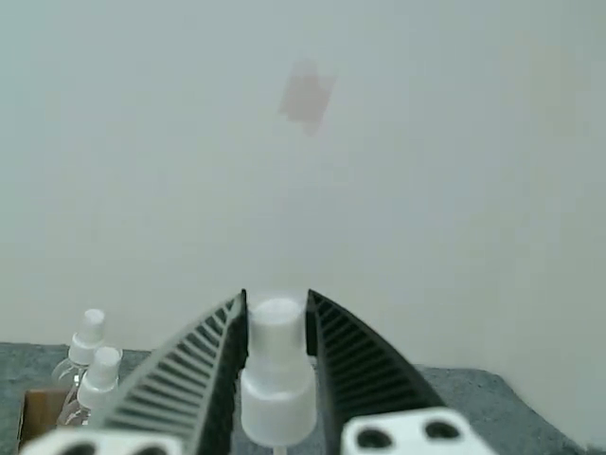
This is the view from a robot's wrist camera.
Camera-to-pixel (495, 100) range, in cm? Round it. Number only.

63

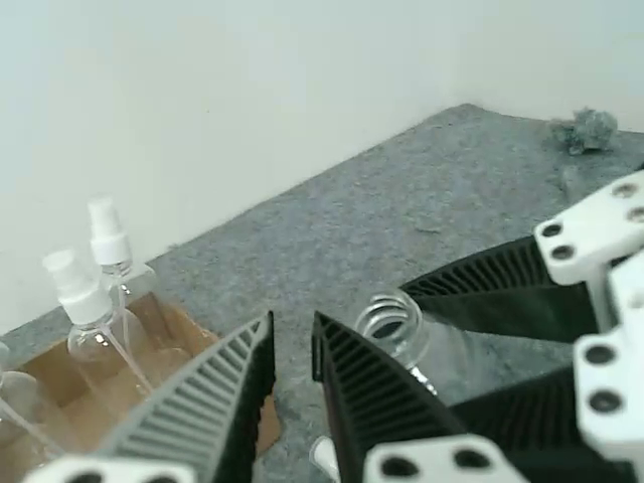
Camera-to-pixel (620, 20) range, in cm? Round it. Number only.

56

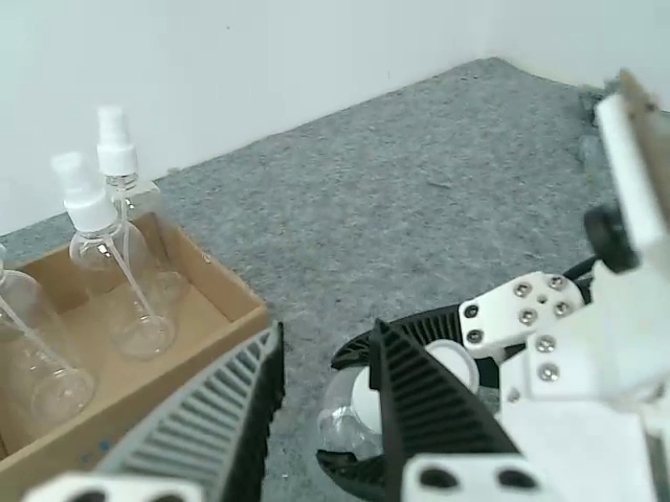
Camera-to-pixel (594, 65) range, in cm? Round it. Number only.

66

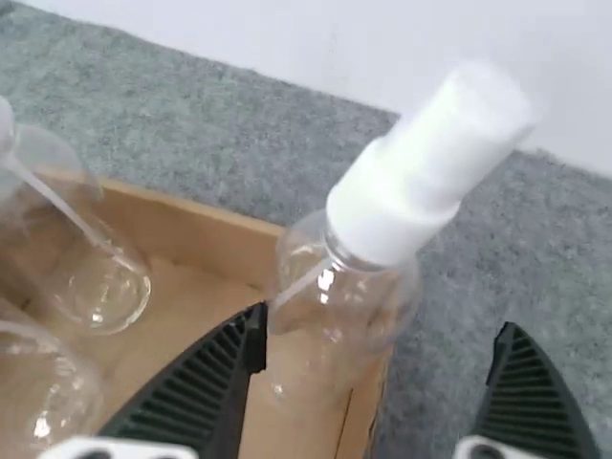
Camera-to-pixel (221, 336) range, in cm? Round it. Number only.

10

